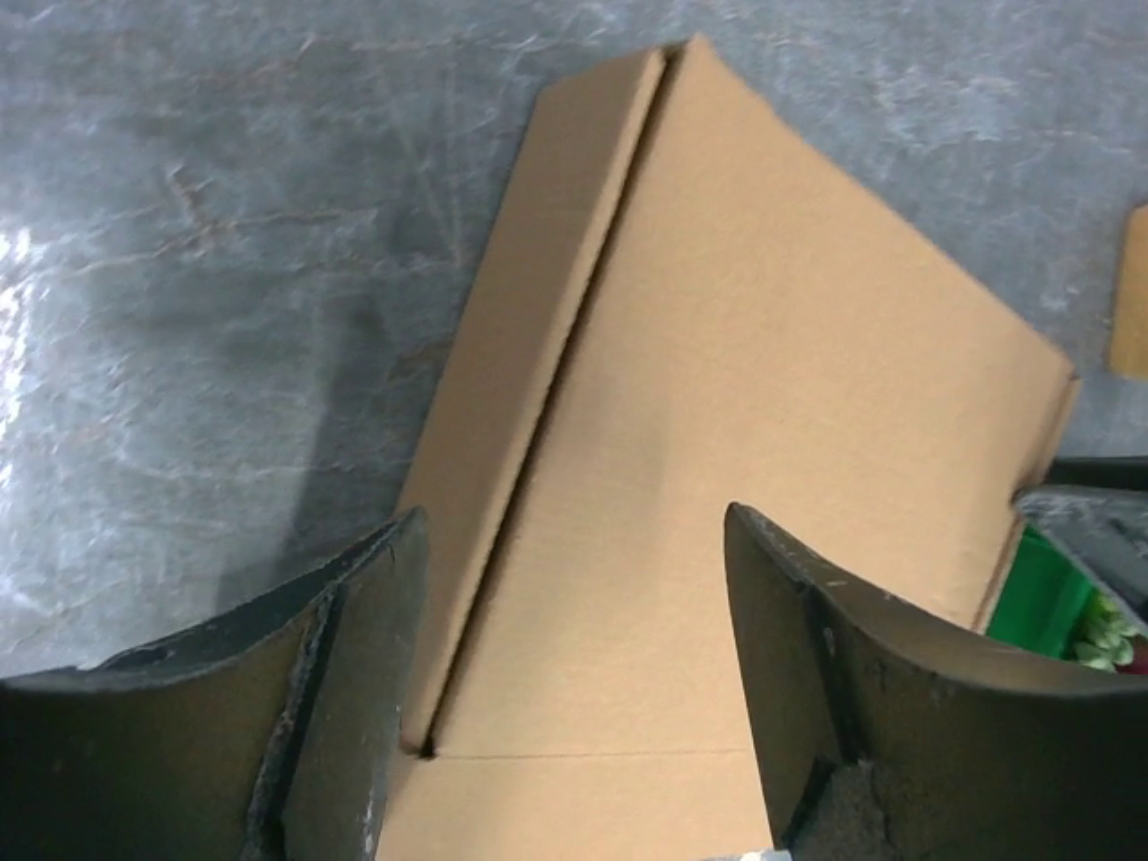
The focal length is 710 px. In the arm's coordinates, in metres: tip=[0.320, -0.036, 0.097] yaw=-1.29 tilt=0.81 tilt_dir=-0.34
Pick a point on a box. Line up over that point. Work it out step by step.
Box: pixel (707, 323)
Going straight down, the gripper lands at: (521, 492)
Offset right in the image ≈ 0.054 m
Offset up in the image ≈ 0.037 m
Image right, in the arm's axes = (cos(yaw), sin(yaw)) = (cos(-1.29), sin(-1.29)) = (0.277, -0.961)
Image up, in the arm's axes = (-sin(yaw), cos(yaw)) = (0.961, 0.277)
Move = offset right · image right + offset up · image up = 0.054 · (0.277, -0.961) + 0.037 · (0.961, 0.277) = (0.051, -0.042) m
New position = tip + move = (0.320, -0.036) + (0.051, -0.042) = (0.371, -0.078) m
Distance to move = √(0.051² + (-0.042)²) = 0.066 m
Already lined up (within 0.02 m)? 0.066 ≥ 0.02, so no
